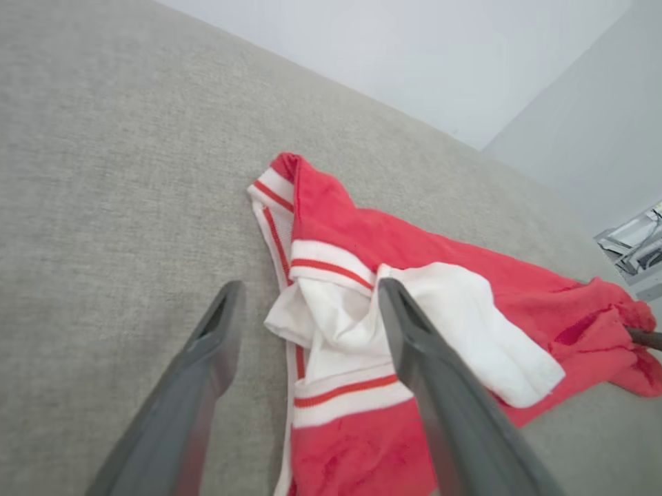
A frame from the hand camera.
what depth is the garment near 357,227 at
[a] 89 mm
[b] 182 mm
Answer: b
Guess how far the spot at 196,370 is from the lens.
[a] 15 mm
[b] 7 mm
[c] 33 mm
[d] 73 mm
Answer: d
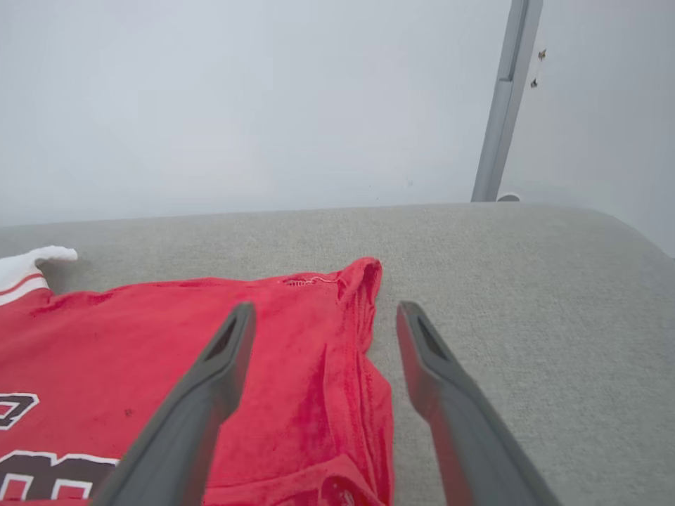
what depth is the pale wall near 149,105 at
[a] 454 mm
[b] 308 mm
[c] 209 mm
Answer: a
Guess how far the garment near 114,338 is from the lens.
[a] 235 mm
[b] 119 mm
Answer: a
